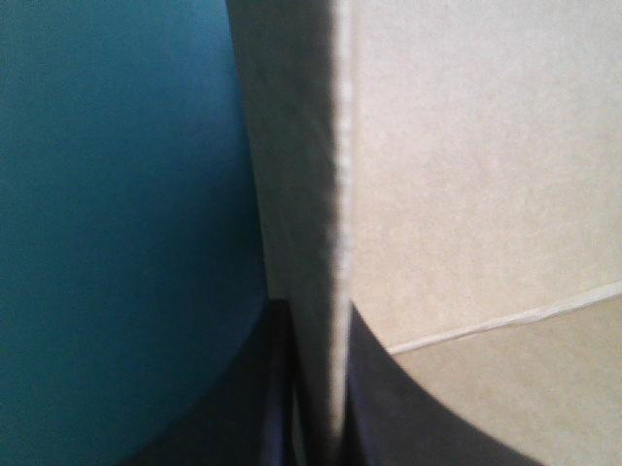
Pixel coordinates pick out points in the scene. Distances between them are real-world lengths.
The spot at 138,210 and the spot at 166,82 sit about 6.1 centimetres from each other.
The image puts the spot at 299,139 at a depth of 7.6 centimetres.
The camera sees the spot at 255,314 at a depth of 23.7 centimetres.
